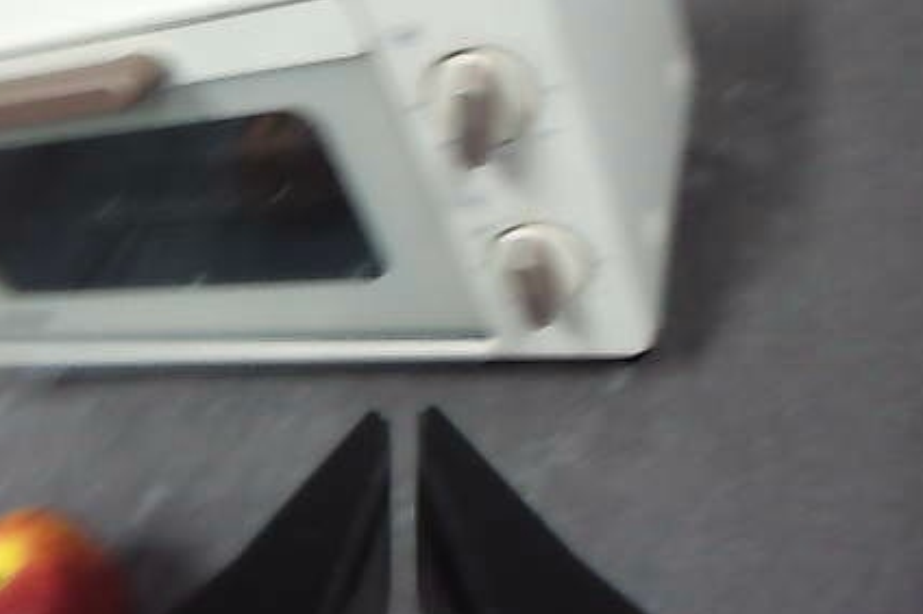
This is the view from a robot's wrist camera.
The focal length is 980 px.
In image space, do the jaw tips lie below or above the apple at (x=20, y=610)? Above
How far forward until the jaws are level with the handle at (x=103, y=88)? 0.226 m
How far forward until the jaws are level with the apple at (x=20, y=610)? 0.165 m
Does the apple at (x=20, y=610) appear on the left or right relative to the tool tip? Left
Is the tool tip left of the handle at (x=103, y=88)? No
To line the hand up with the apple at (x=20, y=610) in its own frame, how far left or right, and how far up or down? Left: 0.132 m, down: 0.184 m
